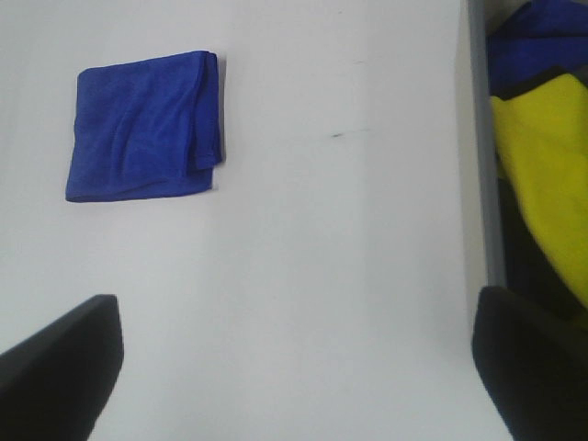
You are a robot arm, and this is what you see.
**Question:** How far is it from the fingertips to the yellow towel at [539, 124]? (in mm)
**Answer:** 317 millimeters

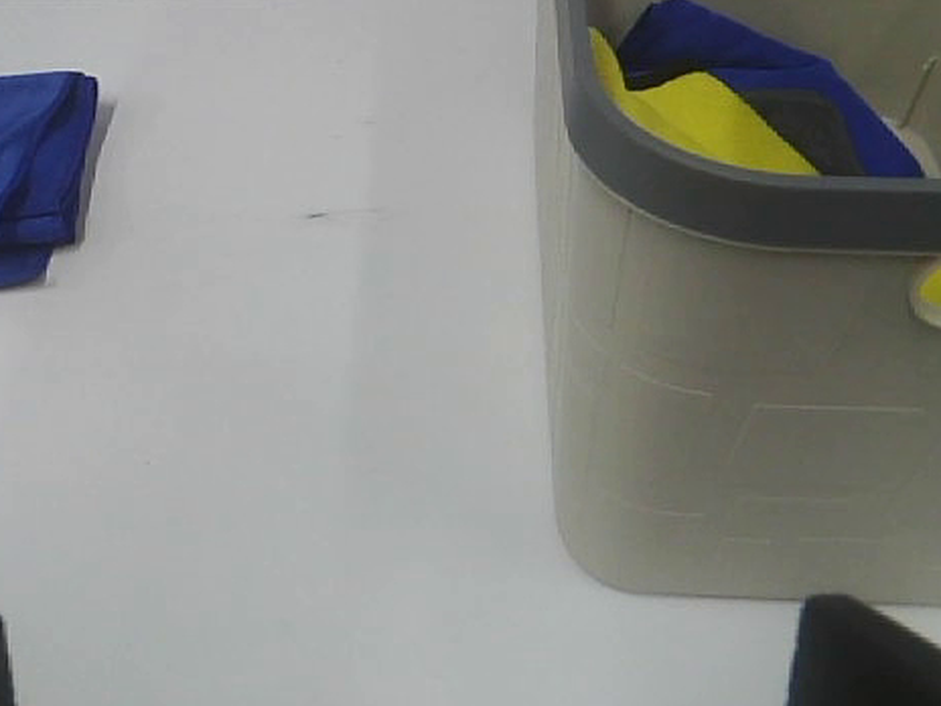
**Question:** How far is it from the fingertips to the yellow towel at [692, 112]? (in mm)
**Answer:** 400 millimeters

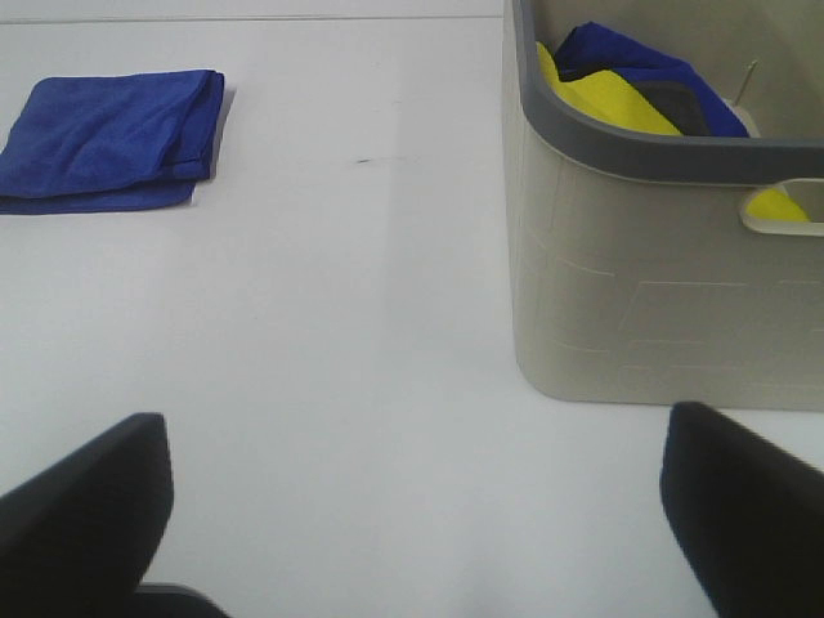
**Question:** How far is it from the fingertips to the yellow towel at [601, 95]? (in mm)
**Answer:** 400 millimeters

